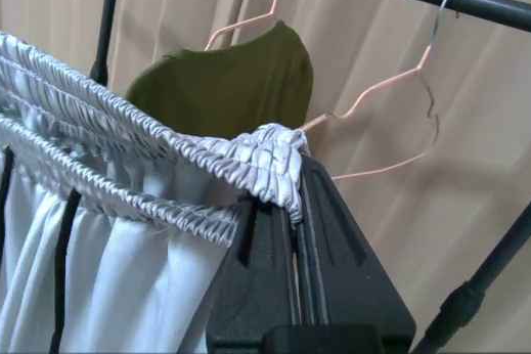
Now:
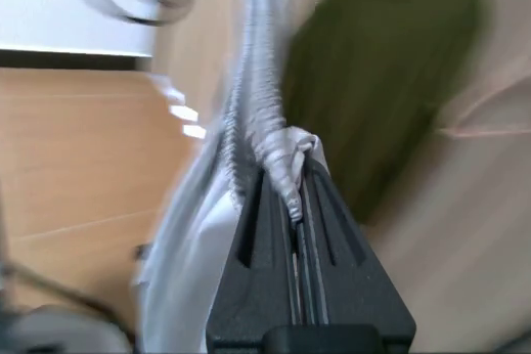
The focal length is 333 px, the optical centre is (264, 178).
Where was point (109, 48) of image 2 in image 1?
out of view
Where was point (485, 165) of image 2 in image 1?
[345, 199]
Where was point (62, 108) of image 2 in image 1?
out of view
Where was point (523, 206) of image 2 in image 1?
[384, 229]
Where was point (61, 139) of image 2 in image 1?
out of view
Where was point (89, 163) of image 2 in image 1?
out of view
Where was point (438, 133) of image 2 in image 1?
hidden
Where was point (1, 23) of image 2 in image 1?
out of view
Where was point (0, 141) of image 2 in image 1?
out of view
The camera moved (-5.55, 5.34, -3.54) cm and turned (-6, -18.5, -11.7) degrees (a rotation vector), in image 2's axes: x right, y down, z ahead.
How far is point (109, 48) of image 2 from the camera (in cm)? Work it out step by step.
In image 1: out of view, so can't triangulate
Depth ≈ 170.3 cm
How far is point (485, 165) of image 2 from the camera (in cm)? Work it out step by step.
In image 1: (345, 199)
Lens distortion: small
Without the rotation = (345, 199) rotated by (6, 18.5, 11.7) degrees = (469, 195)
Disparity in y = 195 − 165 = 30 px
Pixels from centre = 195 − 178 = 17 px
Depth = (focal length × move down − pixels from centre × move ahead) ÷ disparity = (333 × 5.34 − 17 × (-3.54)) ÷ 30 = (1778.22 − (-60.18)) ÷ 30 = 1838.4 ÷ 30 = 61.3 cm
